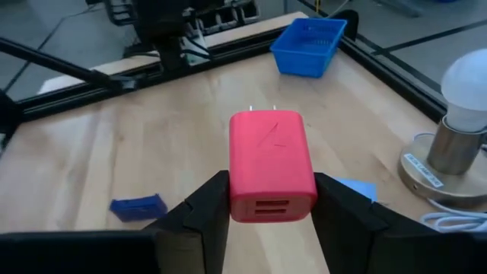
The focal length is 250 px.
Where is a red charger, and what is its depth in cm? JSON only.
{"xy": [272, 186], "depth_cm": 8.4}
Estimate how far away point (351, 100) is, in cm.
42.0
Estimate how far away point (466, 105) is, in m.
0.220
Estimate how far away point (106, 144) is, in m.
0.441
